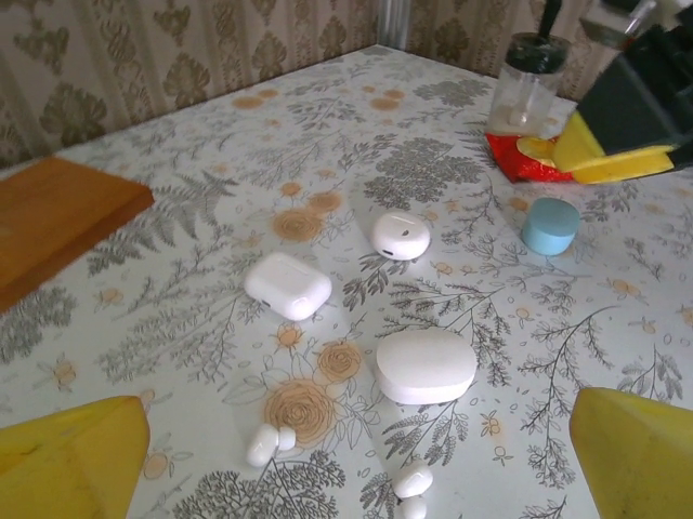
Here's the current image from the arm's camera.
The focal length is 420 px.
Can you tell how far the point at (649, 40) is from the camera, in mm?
approximately 233 millimeters

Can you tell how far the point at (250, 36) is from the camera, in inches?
approximately 22.7 inches

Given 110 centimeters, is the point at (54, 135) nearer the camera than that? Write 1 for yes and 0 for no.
1

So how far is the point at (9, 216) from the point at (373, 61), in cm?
approximately 56.5 centimeters

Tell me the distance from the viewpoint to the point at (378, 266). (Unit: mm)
approximately 334 millimeters

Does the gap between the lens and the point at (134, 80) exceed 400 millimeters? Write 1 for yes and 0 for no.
1

